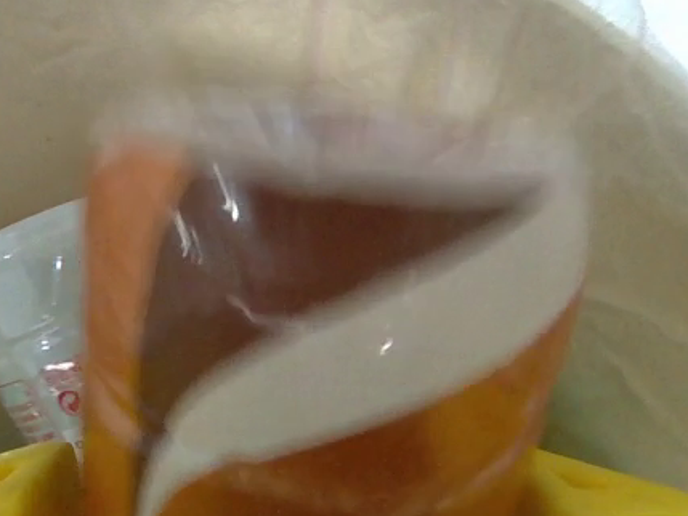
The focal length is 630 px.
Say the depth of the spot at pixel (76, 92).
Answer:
7.1 inches
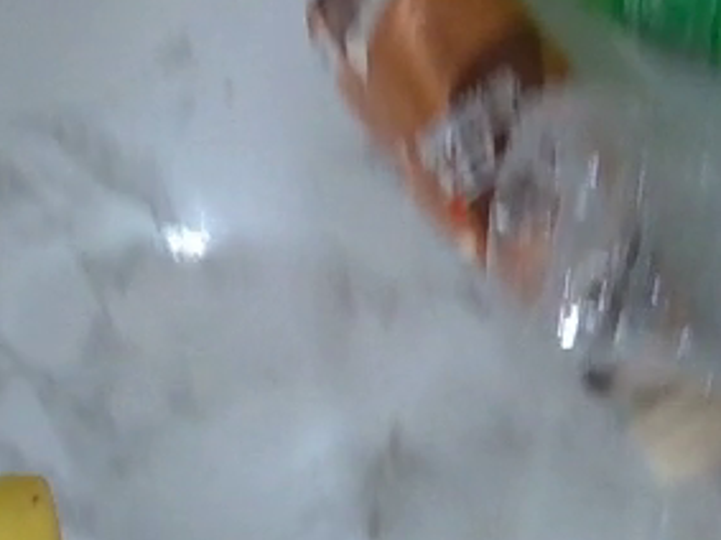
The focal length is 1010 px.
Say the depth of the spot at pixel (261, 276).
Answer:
13.0 inches
